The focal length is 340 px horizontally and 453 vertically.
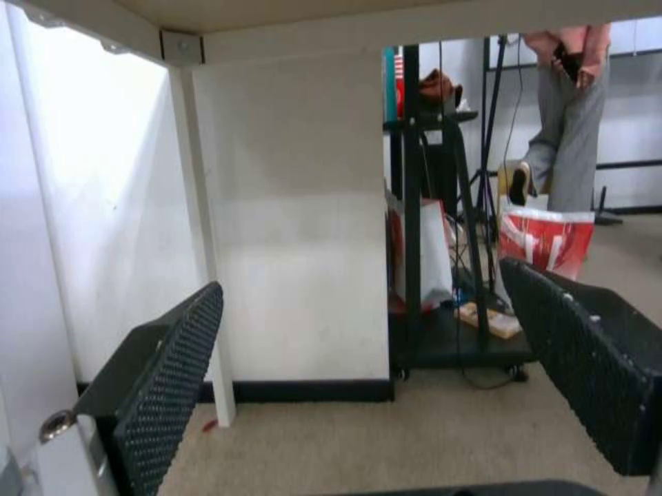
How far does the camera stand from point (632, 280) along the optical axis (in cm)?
153.9

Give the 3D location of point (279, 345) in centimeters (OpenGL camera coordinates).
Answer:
(-14.5, -18.5, -90.3)

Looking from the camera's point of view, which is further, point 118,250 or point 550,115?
point 550,115

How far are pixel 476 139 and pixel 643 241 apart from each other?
1127mm

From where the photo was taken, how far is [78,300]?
924 millimetres

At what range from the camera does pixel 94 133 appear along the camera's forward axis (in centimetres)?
83.9

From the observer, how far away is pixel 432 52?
8.374 ft

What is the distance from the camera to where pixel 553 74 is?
1701mm

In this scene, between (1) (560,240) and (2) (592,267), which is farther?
(2) (592,267)

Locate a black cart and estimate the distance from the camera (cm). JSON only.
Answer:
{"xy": [441, 226], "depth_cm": 106.2}

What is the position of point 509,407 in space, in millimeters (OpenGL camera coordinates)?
(445, -293, -855)

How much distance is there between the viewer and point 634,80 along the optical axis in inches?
100.90

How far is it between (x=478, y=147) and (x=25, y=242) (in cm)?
264.9

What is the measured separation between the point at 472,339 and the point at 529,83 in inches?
86.25

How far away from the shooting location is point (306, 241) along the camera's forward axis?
84.6cm

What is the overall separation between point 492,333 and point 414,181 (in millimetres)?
419

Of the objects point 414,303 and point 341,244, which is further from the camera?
point 414,303

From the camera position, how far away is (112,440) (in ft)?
0.214
